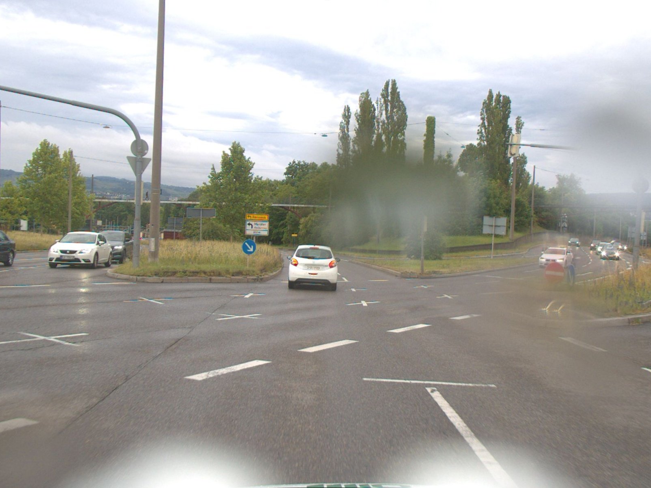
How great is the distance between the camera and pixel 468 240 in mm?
72689

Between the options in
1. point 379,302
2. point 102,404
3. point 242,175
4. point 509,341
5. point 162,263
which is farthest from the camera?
point 242,175

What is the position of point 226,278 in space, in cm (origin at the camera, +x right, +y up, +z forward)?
(-350, -116, 2312)

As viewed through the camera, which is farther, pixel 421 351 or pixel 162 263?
pixel 162 263

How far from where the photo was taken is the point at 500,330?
12.9 m

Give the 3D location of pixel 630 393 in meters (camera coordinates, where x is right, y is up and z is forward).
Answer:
(3.37, -1.57, 7.27)

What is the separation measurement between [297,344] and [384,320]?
14.0 feet

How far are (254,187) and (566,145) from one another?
43789 millimetres

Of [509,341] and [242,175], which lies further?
[242,175]

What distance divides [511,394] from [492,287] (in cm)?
2236

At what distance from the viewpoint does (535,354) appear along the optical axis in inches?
391

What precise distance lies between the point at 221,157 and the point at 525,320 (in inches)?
2139

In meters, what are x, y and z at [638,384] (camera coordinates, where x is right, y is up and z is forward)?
(3.73, -1.60, 7.85)

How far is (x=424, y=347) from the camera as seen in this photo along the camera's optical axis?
10.2 metres

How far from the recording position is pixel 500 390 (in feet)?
23.5

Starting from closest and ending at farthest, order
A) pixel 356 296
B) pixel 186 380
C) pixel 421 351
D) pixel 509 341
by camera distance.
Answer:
pixel 186 380, pixel 421 351, pixel 509 341, pixel 356 296

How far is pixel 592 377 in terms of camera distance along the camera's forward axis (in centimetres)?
818

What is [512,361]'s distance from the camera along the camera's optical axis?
920cm

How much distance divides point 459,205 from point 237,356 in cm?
7333

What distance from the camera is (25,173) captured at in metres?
79.4

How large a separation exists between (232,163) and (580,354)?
5879 centimetres

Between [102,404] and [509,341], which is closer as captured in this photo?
[102,404]

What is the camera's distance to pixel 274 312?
49.2 feet
